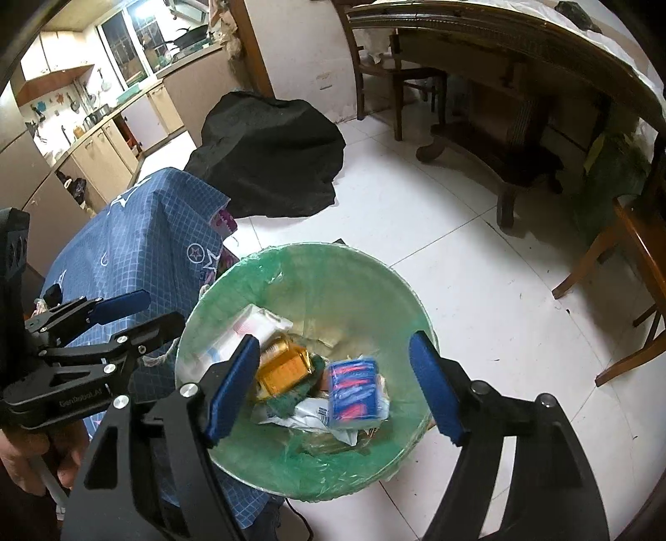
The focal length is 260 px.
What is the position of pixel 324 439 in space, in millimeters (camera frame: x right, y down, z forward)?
(-14, 200, 265)

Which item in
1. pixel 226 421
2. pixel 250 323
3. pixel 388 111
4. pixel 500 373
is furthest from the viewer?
pixel 388 111

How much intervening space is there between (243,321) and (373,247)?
2.104 feet

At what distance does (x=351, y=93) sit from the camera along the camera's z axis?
1.31 m

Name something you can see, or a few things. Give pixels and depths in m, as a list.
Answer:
- blue box (354, 393): 0.228 m
- green bag (333, 250): 0.249 m
- gold packet (283, 368): 0.256 m

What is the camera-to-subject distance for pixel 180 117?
117.1cm

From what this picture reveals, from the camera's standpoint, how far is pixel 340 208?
0.99m

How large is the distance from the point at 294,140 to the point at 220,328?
102.1cm

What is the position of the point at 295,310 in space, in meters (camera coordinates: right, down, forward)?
(-0.050, 0.043, 0.310)

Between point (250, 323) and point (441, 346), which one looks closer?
point (250, 323)

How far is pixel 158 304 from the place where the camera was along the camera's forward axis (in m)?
0.28

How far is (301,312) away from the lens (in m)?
0.31

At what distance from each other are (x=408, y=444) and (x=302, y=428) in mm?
176

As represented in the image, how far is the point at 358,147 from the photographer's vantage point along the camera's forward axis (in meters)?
1.24

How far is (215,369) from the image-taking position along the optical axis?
8.3cm

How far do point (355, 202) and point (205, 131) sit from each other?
94.2cm

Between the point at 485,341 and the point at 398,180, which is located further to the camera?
the point at 398,180

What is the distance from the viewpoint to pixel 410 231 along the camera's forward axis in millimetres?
861
